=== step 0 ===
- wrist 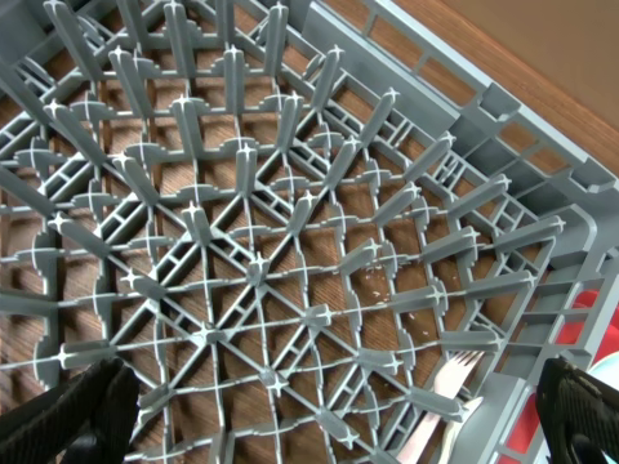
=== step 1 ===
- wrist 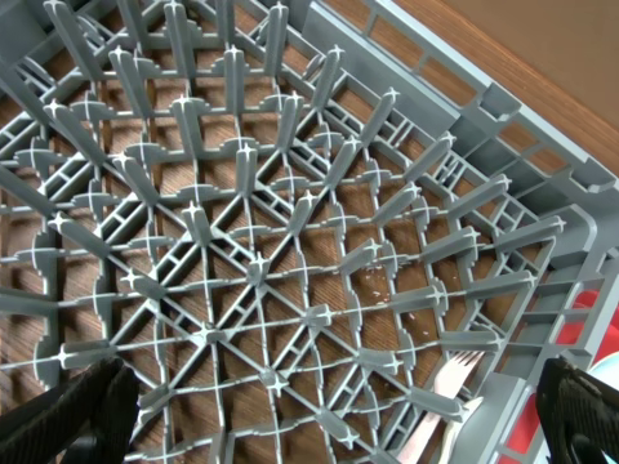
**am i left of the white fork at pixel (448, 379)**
Yes

